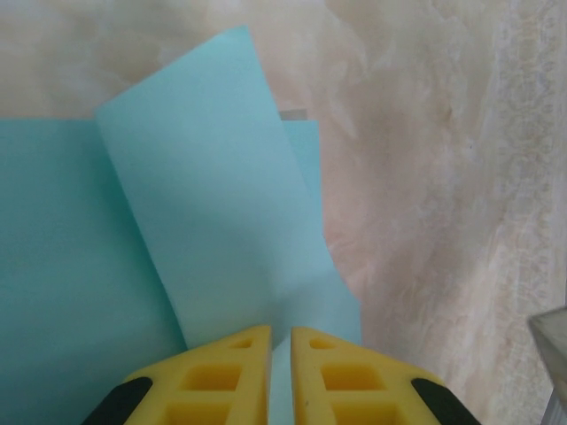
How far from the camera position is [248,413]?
0.054 meters

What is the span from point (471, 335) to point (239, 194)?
0.206 m

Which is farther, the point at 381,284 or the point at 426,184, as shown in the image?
the point at 426,184

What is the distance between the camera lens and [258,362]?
0.069m

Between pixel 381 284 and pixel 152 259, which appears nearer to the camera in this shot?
pixel 152 259

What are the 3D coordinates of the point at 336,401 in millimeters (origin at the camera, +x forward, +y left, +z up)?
(57, -10, -31)

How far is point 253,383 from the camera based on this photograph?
2.44 inches

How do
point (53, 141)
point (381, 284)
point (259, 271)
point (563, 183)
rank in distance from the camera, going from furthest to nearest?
point (563, 183)
point (381, 284)
point (259, 271)
point (53, 141)

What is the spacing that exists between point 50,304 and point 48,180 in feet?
0.073

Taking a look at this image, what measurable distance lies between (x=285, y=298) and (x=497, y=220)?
0.210 m

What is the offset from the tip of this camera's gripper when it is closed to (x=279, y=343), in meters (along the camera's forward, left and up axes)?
(0.005, 0.000, -0.002)

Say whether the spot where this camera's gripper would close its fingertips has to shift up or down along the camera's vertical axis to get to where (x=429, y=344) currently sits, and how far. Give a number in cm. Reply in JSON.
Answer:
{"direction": "down", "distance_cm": 3.2}

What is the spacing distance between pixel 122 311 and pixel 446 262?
0.545 feet

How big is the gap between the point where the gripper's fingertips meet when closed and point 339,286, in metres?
0.032

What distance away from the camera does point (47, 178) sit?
61mm

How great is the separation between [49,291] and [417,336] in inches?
6.16

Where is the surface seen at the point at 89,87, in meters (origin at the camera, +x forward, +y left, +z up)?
(0.065, 0.035, 0.024)

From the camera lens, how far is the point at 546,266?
37.1 cm

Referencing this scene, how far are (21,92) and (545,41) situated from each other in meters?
0.394

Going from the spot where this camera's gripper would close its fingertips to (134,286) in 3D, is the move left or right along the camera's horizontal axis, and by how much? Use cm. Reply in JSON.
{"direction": "left", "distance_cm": 3.1}

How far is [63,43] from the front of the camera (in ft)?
0.201

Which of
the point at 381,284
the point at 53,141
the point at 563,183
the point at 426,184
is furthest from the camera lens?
the point at 563,183

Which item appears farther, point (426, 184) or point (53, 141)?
point (426, 184)

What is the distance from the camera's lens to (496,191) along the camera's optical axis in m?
0.236

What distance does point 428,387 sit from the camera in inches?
2.39

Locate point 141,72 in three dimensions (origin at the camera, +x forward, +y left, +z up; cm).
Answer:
(7.1, 2.8, 2.9)

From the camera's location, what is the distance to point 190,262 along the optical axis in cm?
7.8
